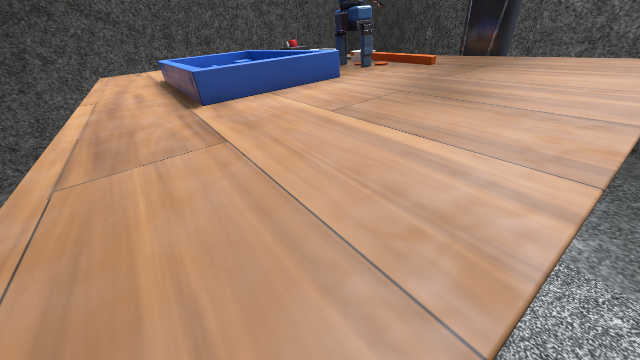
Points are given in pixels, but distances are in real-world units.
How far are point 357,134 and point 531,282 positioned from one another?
0.581ft

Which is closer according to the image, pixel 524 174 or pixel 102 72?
pixel 524 174

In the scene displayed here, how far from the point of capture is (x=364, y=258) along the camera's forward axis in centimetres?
11.2

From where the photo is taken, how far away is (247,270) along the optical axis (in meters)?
0.11

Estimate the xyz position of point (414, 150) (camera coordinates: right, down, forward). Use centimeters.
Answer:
(7.9, -2.5, 20.2)

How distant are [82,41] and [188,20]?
0.84 meters

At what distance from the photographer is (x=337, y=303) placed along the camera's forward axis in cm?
9.4

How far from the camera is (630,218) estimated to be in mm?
1175

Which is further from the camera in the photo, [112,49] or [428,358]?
[112,49]

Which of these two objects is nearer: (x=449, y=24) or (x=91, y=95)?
(x=91, y=95)

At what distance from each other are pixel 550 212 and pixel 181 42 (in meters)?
2.91

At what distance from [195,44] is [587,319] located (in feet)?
10.40

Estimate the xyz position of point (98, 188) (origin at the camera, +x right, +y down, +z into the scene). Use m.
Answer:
(-0.174, 0.007, 0.190)

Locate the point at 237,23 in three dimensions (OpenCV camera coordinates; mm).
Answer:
(-853, -1617, 2497)

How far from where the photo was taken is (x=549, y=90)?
0.32m

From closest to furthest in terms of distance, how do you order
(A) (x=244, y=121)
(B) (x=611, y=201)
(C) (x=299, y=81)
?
(A) (x=244, y=121) < (C) (x=299, y=81) < (B) (x=611, y=201)

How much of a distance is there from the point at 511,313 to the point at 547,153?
0.15 metres

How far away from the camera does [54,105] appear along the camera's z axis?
6.445ft

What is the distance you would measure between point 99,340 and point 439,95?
402 mm

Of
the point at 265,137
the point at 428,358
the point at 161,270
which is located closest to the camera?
the point at 428,358

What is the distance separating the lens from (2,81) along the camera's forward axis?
176.8 centimetres

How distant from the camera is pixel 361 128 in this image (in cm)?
25.7

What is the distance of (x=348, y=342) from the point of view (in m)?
0.08
